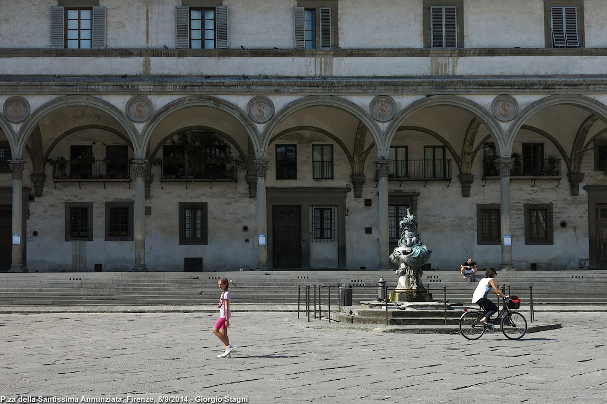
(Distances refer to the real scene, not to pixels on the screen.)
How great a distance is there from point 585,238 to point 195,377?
79.5 feet

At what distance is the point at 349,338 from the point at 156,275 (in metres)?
11.4

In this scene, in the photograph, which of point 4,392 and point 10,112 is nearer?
point 4,392

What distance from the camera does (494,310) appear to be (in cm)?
1338

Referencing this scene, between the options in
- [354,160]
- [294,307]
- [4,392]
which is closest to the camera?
[4,392]

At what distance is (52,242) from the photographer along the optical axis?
28.8 meters

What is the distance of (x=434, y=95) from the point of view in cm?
2558

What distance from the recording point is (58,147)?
2917 cm

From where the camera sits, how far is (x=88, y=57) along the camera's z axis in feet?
83.8

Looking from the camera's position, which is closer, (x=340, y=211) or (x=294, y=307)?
(x=294, y=307)

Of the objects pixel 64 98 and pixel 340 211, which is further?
pixel 340 211

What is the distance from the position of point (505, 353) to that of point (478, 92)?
15635mm

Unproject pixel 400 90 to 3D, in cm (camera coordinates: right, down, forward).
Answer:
(337, -388, 2556)

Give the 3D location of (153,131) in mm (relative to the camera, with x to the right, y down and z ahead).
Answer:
(-5201, -2443, 25531)

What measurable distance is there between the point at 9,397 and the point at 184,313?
1235 centimetres

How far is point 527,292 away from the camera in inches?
899

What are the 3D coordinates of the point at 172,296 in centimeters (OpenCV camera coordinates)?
(-400, 291, 2261)

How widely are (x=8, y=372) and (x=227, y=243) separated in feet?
64.5

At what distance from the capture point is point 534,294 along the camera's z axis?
22.6 m

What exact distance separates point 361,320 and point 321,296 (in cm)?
684

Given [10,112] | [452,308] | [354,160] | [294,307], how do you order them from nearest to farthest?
[452,308] < [294,307] < [10,112] < [354,160]

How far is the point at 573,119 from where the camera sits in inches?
1144

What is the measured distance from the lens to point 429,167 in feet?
98.6
